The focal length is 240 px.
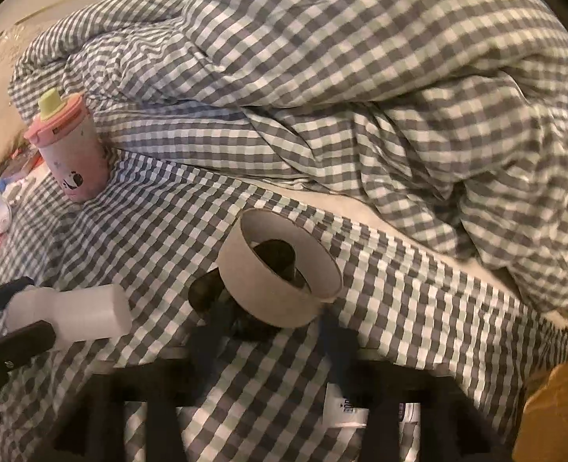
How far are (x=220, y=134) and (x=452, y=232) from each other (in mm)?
257

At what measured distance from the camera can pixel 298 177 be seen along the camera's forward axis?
25.4 cm

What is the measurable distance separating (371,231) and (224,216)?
14.1 cm

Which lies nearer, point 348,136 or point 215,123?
point 348,136

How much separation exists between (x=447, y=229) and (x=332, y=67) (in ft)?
0.59

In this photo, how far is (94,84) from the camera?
0.25 m

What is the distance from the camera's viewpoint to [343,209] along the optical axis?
243 millimetres

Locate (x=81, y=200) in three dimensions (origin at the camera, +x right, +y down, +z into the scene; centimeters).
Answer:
(-28.0, -4.8, 25.0)

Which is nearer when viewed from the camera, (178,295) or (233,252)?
(233,252)

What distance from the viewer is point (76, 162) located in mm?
214

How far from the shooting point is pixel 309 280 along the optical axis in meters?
0.16

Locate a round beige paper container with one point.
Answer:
(279, 270)

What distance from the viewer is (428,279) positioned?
0.19 metres

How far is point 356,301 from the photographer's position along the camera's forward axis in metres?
0.18

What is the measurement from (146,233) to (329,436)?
23.5 cm

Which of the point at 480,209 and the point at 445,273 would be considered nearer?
the point at 480,209

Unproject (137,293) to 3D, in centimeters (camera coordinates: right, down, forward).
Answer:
(-12.4, 5.2, 17.4)

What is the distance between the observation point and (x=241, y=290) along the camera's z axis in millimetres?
118
